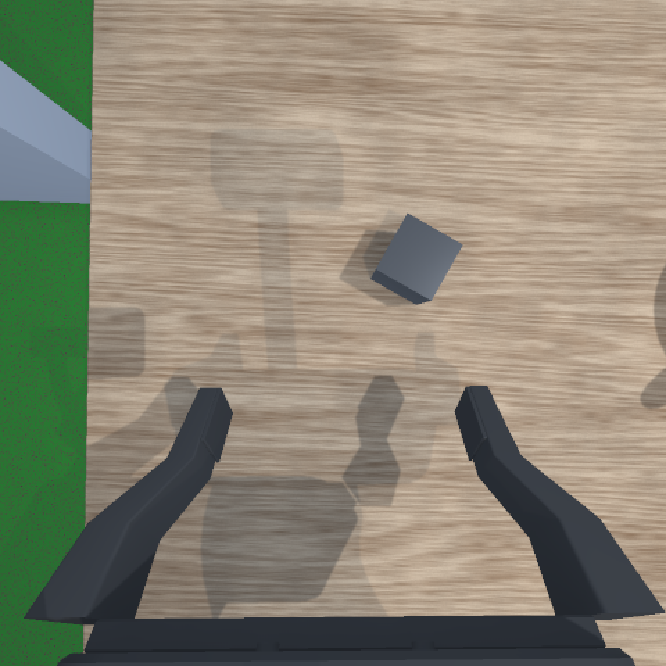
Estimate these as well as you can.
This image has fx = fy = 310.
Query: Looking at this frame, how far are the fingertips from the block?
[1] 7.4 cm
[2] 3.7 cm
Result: 1
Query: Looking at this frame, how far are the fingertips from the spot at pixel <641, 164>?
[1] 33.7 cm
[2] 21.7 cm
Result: 2
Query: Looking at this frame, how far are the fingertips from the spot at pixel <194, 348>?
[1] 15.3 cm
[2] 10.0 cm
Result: 2
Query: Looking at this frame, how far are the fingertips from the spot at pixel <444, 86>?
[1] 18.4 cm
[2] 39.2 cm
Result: 1
